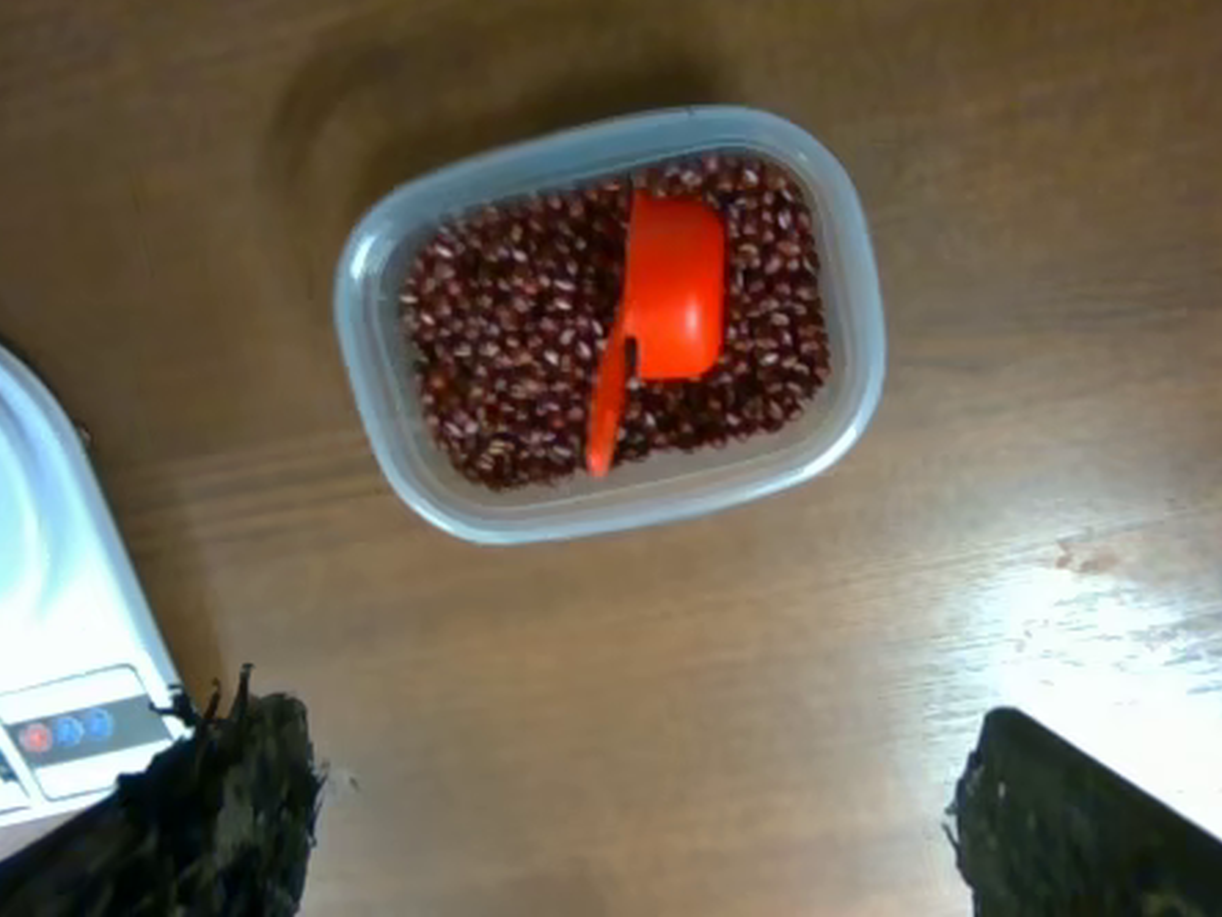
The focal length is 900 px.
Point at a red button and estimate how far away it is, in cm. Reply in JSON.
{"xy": [37, 736], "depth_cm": 36.7}
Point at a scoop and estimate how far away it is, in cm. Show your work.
Pixel: (672, 293)
Edge pixels: (612, 331), (717, 352)
Apparent span = sqrt((717 - 612)**2 + (352 - 331)**2) = 107 px
True span ~ 3.4 cm
Distance from the camera = focal length * true span / apparent span = 900 * 3.4 / 107 = 28.6 cm
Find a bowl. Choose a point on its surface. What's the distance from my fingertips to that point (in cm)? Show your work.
Where the fingertips would meet: pixel (648, 747), depth ~ 9.5 cm
Bowl: pixel (678, 486), depth ~ 28.2 cm
Forward = object depth - fingertip depth = 28.2 - 9.5 = 18.7 cm
Right of the fingertips ~ 0.9 cm
Down from the fingertips ~ -1.4 cm
Straight-line distance = sqrt(forward**2 + right**2 + down**2) = sqrt(18.7**2 + 0.9**2 + (-1.4)**2) = 18.8 cm
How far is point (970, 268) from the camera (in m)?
0.331
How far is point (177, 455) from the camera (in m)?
0.359
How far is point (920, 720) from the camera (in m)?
0.372
